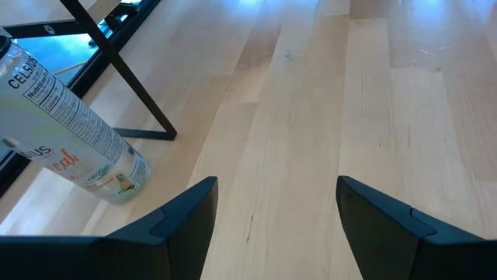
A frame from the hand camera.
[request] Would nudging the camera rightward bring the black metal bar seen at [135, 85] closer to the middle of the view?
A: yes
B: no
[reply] B
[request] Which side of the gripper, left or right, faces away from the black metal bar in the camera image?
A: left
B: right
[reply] B
